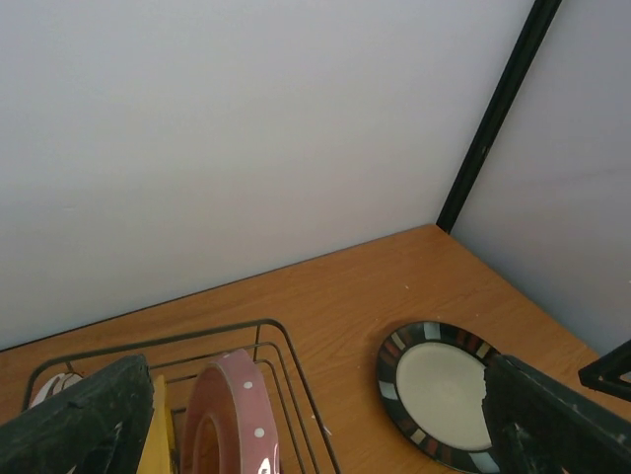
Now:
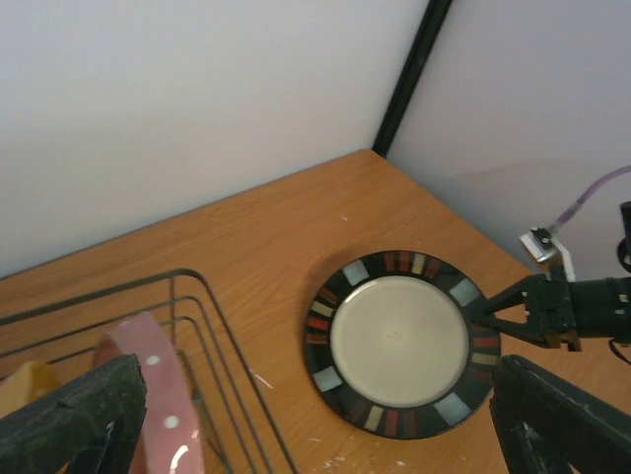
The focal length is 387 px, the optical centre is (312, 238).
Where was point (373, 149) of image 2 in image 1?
[437, 225]
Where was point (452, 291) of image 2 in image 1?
hidden
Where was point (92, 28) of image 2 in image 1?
[221, 134]
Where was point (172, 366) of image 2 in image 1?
[261, 392]
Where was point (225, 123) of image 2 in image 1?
[307, 200]
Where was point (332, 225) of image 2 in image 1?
[395, 292]
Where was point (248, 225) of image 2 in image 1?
[320, 287]
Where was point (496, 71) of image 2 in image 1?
[556, 160]
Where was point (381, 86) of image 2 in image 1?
[445, 169]
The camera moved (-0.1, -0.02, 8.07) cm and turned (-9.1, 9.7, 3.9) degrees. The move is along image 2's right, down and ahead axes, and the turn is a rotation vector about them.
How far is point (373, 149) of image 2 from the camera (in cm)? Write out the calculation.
Same point in image 1: (437, 225)
Lens distortion: small
Without the rotation = (437, 225) rotated by (9.1, -9.7, -3.9) degrees = (366, 158)
Parallax in y = 158 − 149 = 9 px, too small to triangulate
Estimated depth ≈ 85.2 cm
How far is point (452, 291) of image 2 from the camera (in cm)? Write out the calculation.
Same point in image 1: hidden, so can't triangulate
Estimated depth ≈ 47.0 cm
